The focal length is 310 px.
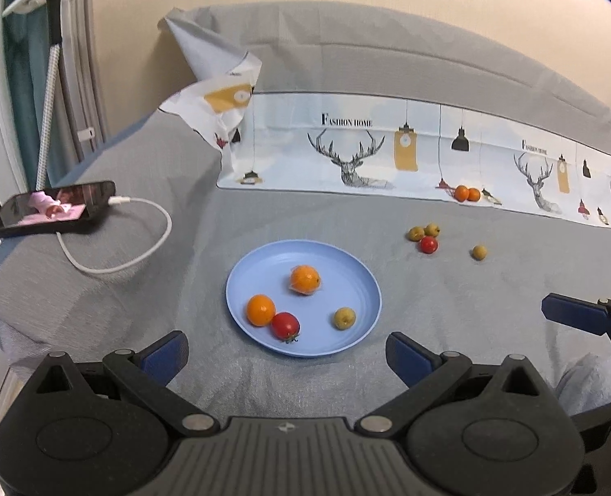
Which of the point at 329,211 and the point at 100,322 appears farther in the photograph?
the point at 329,211

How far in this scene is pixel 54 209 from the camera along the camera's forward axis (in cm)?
22.5

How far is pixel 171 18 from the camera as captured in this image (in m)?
0.529

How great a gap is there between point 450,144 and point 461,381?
30.73 inches

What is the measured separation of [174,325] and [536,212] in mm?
887

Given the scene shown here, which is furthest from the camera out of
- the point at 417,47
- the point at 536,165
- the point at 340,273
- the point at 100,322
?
the point at 536,165

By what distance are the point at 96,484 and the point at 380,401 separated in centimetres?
30.6

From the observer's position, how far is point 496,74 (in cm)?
61.8

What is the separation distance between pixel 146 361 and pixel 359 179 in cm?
64.9

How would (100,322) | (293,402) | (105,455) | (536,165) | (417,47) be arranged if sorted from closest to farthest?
1. (105,455)
2. (100,322)
3. (293,402)
4. (417,47)
5. (536,165)

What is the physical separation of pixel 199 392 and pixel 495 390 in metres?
0.286

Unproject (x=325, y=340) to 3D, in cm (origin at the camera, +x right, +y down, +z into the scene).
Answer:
(2.4, 10.7, 34.0)

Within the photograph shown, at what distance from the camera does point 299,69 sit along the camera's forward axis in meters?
0.623

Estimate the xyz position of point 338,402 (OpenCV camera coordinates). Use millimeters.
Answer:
(35, 158, 284)

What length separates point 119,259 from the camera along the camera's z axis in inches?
9.57

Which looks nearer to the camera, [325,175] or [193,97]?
[193,97]

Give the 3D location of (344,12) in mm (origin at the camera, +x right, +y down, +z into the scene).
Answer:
(100, -566, 564)

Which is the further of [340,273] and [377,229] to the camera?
[377,229]

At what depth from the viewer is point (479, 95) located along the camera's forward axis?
2.127ft

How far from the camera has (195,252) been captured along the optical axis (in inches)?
17.40

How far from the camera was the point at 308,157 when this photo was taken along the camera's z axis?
0.718 m

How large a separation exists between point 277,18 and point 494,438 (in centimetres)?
78.8

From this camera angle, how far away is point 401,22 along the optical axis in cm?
57.1
